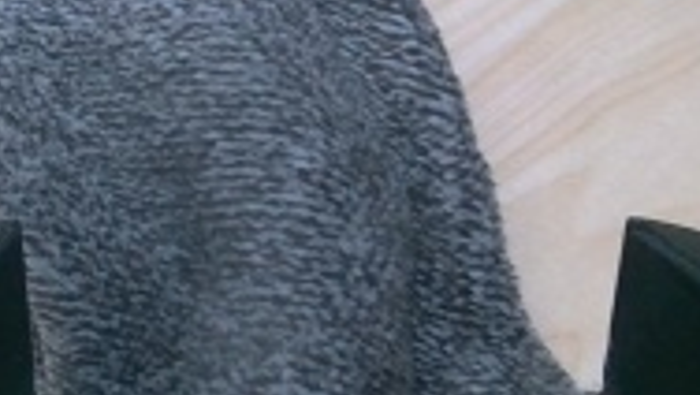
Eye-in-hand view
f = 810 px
[request] Quick check: how far is the surface at column 68, row 370 from the grey towel near column 273, row 311? Round it. Answer in a sentence.
[reply] The real-world distance between the surface at column 68, row 370 and the grey towel near column 273, row 311 is approximately 1 inch.
[request] Judging from the image, how far is the surface at column 605, row 9 from the surface at column 396, row 393? Round it. Answer in a sentence.
[reply] The estimated distance from the surface at column 396, row 393 to the surface at column 605, row 9 is 5 inches.
[request] From the camera, how far is the surface at column 523, row 352? Round it. Answer in a sentence.
[reply] The surface at column 523, row 352 appears at a camera distance of 5 inches.
[request] Tell me the distance from the camera to the surface at column 478, row 285. Round it. Answer in a sentence.
[reply] The surface at column 478, row 285 is at a depth of 5 inches.
[request] Say the depth of the surface at column 396, row 393. Round it. Answer in a sentence.
[reply] The surface at column 396, row 393 sits 4 inches from the camera.
[request] distance camera the surface at column 68, row 370
Round it. Answer in a sentence.
[reply] The camera sees the surface at column 68, row 370 at a depth of 4 inches.
[request] For this image, determine the depth of the grey towel near column 273, row 311. Round it. Answer in a sentence.
[reply] The grey towel near column 273, row 311 is at a depth of 4 inches.
